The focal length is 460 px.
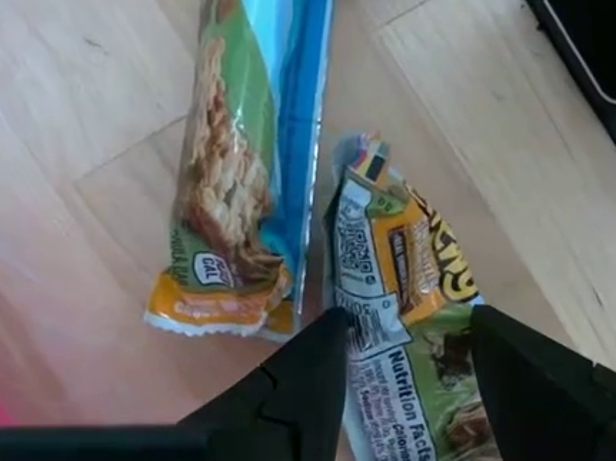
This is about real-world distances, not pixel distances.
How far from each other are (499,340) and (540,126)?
0.079 meters

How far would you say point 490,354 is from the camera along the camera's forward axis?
0.291ft

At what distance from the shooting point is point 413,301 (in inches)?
4.17

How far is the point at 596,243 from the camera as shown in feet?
0.428

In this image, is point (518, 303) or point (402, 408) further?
point (518, 303)

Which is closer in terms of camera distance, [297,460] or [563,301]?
[297,460]

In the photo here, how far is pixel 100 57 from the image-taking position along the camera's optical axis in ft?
0.424

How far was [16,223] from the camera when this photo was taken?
0.125 meters

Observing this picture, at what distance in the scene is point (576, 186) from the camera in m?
0.131

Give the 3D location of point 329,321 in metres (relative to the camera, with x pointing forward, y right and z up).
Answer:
(0.096, 0.005, -0.019)

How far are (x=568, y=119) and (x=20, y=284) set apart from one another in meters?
0.158

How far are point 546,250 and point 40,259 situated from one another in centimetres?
13.8

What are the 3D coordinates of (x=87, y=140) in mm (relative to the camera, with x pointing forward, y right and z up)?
(128, -56, 23)

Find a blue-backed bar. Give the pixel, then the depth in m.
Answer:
(246,149), 0.099 m

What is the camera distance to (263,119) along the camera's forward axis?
0.328 feet

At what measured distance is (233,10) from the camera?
101 mm

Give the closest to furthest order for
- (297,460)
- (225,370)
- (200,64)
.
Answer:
(297,460) < (200,64) < (225,370)
